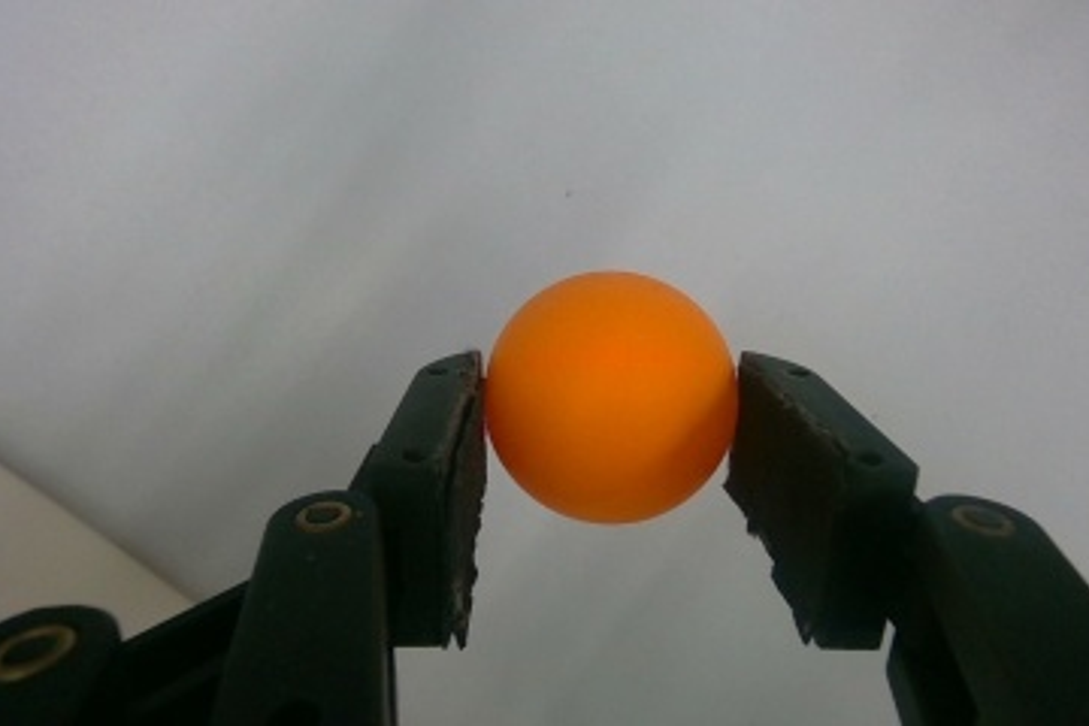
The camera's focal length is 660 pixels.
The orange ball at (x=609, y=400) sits 8.1 cm from the camera.
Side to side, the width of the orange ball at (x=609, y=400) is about 3.5 cm.
